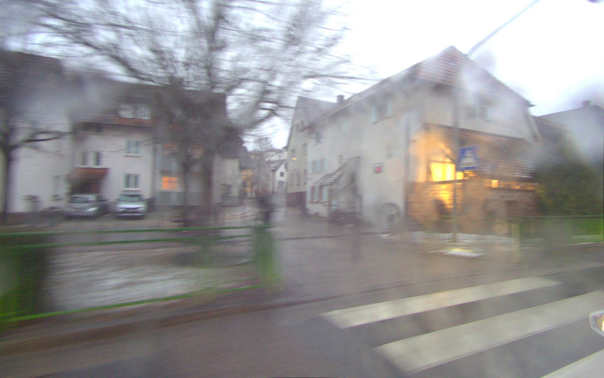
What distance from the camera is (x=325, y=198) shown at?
24.0 metres

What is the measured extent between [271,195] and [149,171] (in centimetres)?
2188

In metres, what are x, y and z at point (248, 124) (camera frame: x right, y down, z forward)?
(-1.19, -1.36, 6.61)

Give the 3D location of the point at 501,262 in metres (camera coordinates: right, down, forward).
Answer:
(4.49, 1.55, 7.05)

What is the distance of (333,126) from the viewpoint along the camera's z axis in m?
23.2

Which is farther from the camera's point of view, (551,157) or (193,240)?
(551,157)

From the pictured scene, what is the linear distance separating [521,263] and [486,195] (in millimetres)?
7772

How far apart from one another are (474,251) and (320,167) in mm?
17759

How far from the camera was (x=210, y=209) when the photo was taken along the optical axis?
6806 mm

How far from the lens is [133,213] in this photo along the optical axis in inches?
860

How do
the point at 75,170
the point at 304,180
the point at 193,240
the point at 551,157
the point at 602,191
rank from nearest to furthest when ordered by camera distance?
the point at 193,240 → the point at 602,191 → the point at 551,157 → the point at 75,170 → the point at 304,180

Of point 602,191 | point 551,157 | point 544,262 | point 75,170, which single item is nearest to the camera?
point 544,262

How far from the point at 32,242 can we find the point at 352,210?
1601cm

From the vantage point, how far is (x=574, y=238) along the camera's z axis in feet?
32.0

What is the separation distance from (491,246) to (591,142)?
9709 mm

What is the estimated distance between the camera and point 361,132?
19.9 m

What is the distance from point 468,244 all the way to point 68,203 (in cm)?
2199

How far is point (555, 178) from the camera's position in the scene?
1398cm

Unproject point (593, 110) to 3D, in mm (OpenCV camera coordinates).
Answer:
(33359, -9016, 35770)

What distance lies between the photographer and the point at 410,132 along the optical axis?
52.2ft

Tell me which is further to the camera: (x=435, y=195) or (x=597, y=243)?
(x=435, y=195)

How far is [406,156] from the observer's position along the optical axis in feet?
52.7

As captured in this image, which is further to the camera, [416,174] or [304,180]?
[304,180]
